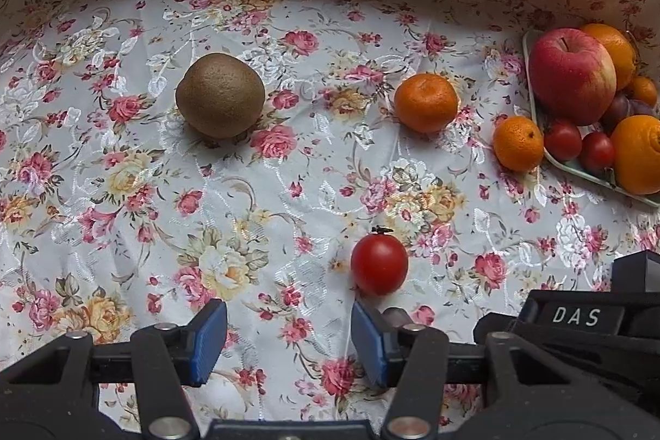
1. Looking at the kiwi, how wide is it? Measure in centimetres.
about 5.1 cm
2. For the log: distance between the floral cloth seen at [69, 185] and the kiwi seen at [219, 95]? Measure in centimetres.
about 11.7 cm
